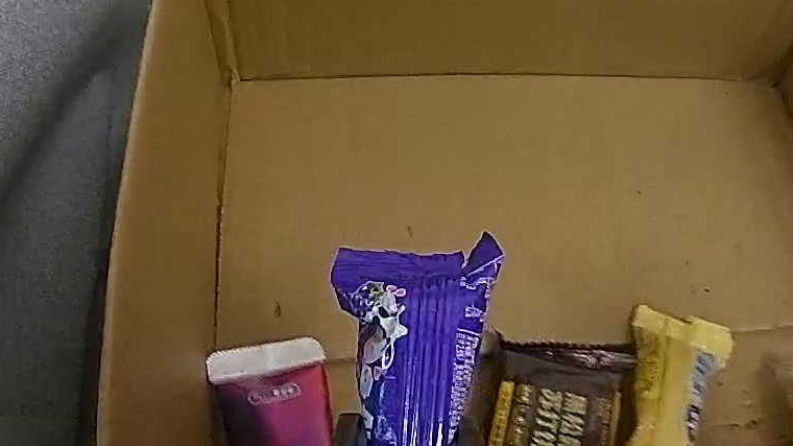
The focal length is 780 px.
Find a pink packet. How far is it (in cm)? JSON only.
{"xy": [271, 388], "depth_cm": 25.7}
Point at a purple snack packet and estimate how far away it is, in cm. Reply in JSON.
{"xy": [422, 307], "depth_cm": 14.6}
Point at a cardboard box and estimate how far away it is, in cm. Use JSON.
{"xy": [677, 100], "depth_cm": 34.1}
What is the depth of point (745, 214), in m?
0.311
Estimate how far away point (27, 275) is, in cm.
24.2
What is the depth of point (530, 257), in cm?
29.7
